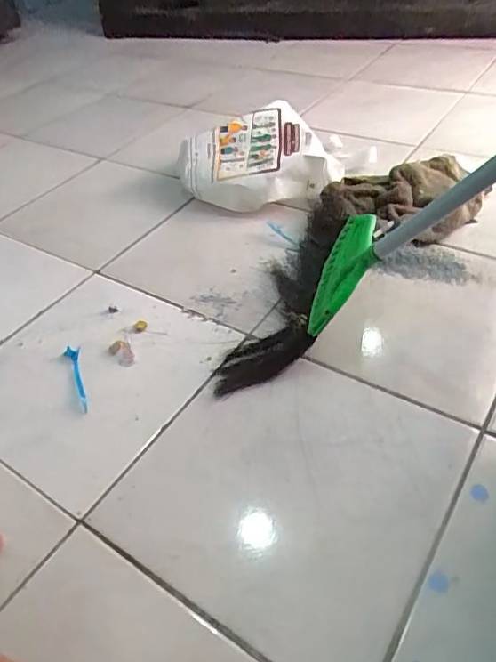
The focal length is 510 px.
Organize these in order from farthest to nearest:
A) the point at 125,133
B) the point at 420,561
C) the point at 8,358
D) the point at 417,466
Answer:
the point at 125,133 → the point at 8,358 → the point at 417,466 → the point at 420,561

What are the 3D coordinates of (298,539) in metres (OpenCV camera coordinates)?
(0.047, 0.195, 0.473)

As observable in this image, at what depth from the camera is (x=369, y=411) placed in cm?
57.9

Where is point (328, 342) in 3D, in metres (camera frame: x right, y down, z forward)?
(0.103, 0.014, 0.644)

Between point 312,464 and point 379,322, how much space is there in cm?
22.9

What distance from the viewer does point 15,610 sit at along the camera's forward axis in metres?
0.458

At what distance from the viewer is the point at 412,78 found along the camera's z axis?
1275 millimetres

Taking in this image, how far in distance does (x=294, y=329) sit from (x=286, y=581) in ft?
0.960

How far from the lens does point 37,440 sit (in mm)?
591

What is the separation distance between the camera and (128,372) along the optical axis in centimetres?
65.1

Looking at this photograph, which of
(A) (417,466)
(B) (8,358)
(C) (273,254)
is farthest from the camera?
(C) (273,254)

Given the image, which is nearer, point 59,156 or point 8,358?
point 8,358

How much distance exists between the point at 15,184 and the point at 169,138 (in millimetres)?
607

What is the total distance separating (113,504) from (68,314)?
0.347 metres

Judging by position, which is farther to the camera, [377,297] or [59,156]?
[59,156]

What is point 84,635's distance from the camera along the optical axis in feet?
1.446

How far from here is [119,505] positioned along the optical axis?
20.47 inches

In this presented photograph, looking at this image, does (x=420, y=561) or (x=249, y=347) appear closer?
(x=420, y=561)

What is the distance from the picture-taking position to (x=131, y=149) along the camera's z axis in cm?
114.5

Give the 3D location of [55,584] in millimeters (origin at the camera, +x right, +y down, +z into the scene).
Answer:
(-180, 236, 471)

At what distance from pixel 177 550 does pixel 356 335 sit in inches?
13.00

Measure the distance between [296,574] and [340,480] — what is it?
0.343 ft

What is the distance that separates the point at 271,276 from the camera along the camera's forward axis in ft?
2.511
